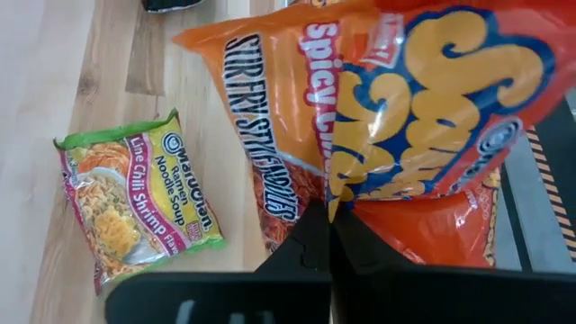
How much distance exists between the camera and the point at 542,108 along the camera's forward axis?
83mm

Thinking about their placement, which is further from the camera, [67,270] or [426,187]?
[67,270]

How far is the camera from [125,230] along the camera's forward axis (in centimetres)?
24.1

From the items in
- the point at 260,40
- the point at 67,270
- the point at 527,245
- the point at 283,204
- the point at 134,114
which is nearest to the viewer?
the point at 260,40

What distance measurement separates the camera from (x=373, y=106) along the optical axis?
0.083 meters

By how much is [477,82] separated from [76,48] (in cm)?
37.7

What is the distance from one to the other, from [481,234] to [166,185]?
24.3 cm

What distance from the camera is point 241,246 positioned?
306 millimetres

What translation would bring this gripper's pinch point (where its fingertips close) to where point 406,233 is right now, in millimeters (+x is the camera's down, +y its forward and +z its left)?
(7, -3, -31)

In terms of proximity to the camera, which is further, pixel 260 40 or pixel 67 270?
pixel 67 270

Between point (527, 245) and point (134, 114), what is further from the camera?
point (527, 245)

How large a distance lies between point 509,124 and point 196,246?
25.9 centimetres

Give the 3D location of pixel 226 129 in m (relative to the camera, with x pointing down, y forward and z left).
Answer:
(-0.039, 0.335, 0.075)

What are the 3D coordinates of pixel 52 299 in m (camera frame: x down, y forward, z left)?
(0.116, 0.247, 0.205)

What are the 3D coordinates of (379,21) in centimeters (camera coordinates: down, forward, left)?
(-4.0, 8.1, -2.4)

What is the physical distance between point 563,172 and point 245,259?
2287 millimetres

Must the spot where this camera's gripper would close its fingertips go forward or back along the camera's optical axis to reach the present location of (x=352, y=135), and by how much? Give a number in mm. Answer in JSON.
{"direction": "back", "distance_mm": 22}

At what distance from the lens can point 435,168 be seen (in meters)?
0.094

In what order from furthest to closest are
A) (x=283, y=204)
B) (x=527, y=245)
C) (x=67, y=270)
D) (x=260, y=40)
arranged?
(x=527, y=245) > (x=67, y=270) > (x=283, y=204) > (x=260, y=40)

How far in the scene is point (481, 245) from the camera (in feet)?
0.357

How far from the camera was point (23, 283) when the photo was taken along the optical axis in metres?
0.244

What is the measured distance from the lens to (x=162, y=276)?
35mm

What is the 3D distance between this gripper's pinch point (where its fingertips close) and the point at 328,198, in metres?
0.015

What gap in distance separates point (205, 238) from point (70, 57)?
24.0 cm

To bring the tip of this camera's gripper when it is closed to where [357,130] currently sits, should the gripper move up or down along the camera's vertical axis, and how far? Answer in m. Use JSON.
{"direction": "up", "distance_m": 0.028}

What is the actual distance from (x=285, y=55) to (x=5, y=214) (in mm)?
309

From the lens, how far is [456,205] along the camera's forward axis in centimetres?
10.6
